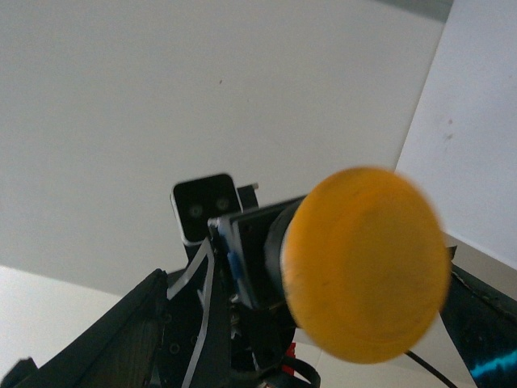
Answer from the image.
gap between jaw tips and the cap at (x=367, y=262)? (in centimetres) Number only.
4.0
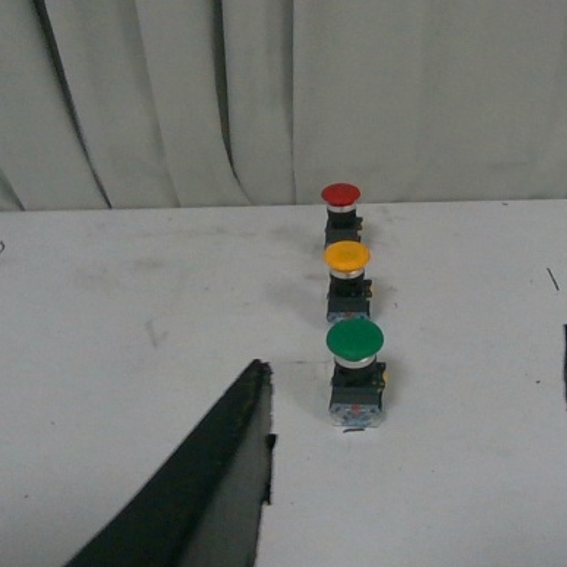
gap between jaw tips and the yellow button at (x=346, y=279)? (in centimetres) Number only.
37.3
